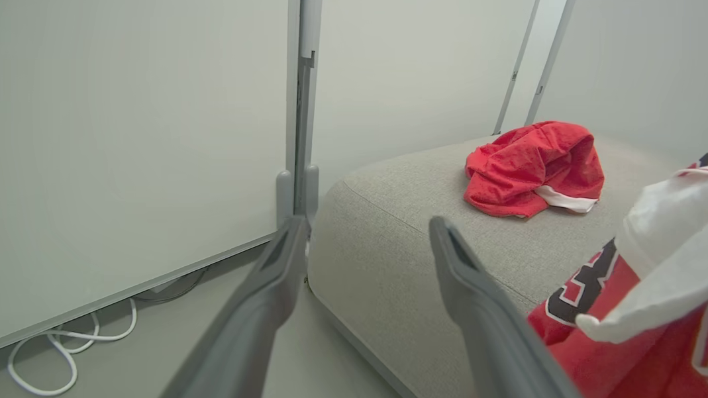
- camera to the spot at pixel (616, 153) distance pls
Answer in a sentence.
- Relative to the camera, the spot at pixel (616, 153) sits at a depth of 71.3 cm.
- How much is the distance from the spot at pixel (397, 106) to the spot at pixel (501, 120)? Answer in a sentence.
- Measured in 3D, the distance from the spot at pixel (397, 106) to the spot at pixel (501, 120) is 69.6 cm.
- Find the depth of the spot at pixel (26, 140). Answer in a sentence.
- From the viewpoint of this photo, the spot at pixel (26, 140) is 43.4 cm away.
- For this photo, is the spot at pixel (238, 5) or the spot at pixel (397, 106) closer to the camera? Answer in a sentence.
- Between the spot at pixel (238, 5) and the spot at pixel (397, 106), the one more in the foreground is the spot at pixel (238, 5).
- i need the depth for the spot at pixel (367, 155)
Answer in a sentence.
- In this image, the depth of the spot at pixel (367, 155) is roughly 92.6 cm.
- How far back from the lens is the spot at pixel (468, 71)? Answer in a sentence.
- The spot at pixel (468, 71) is at a depth of 107.0 cm.
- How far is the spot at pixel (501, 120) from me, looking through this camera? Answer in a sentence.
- The distance from the camera to the spot at pixel (501, 120) is 136.8 cm.
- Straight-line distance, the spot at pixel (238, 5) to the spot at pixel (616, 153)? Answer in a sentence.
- A straight line from the spot at pixel (238, 5) to the spot at pixel (616, 153) would be 85.8 cm long.
